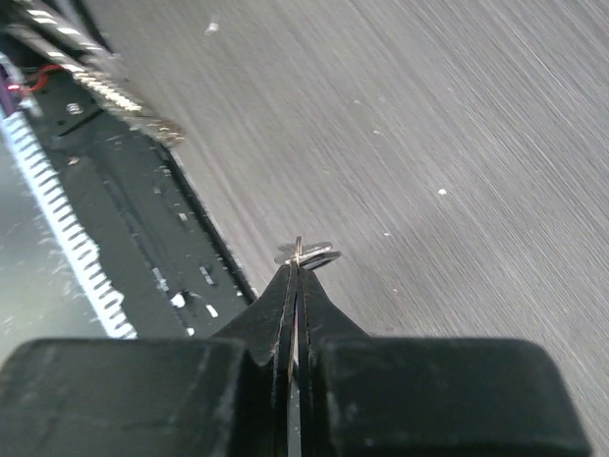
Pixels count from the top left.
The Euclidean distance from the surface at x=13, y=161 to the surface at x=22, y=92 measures 7.2 centimeters.
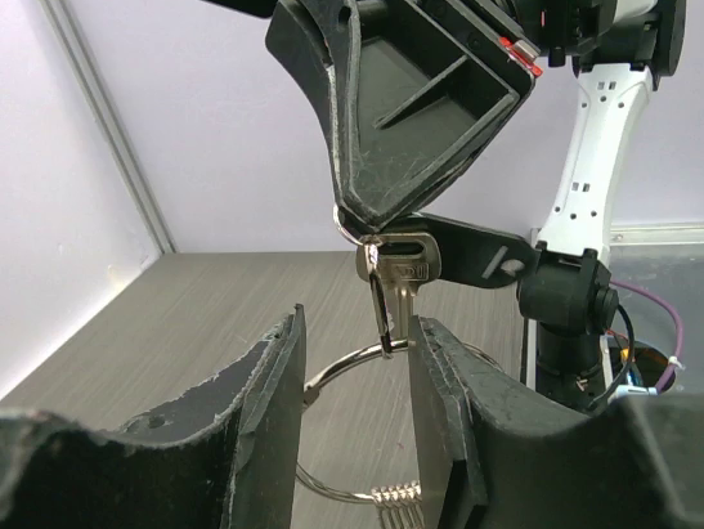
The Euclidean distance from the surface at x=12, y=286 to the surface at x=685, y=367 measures 91.2 centimeters.
